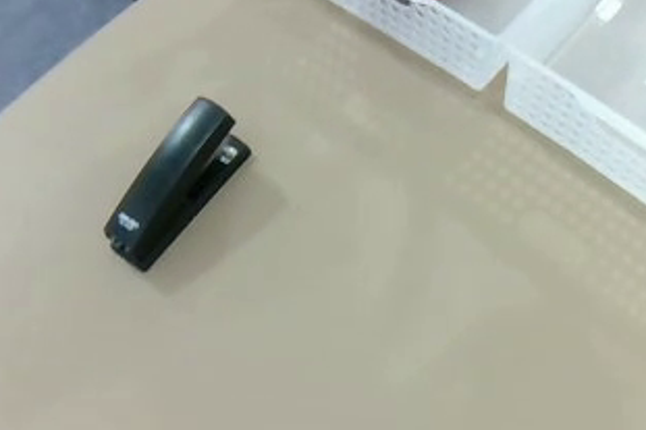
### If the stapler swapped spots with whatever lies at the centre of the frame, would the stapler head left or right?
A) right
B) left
A)

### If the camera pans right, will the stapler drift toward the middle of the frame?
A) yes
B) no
B)

